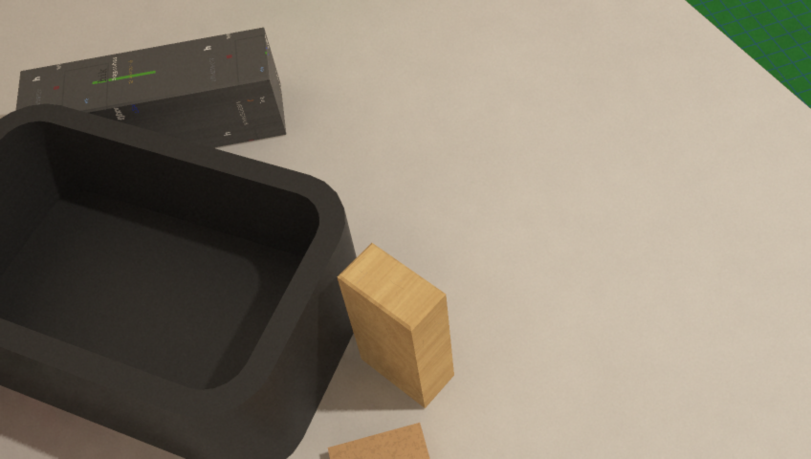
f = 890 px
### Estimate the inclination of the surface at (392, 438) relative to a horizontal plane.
approx. 0°

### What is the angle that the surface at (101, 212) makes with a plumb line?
approx. 90°

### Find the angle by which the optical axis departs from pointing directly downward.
approx. 34°

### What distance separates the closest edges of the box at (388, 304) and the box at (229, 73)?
approx. 9.9 cm

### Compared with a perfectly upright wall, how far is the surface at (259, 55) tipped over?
approx. 89°

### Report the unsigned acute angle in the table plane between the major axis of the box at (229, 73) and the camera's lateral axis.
approx. 9°

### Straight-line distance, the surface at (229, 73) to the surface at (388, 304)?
approx. 13.2 cm

